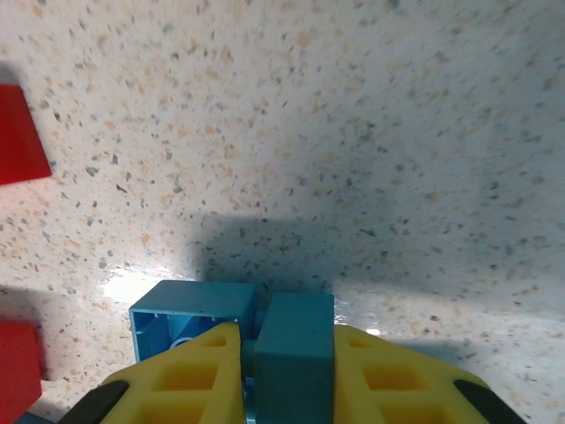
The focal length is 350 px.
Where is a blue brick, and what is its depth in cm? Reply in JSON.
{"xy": [293, 359], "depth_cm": 7.8}
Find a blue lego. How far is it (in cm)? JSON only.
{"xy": [177, 311], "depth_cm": 9.6}
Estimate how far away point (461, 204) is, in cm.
10.8
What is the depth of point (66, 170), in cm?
12.1
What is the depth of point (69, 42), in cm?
11.1
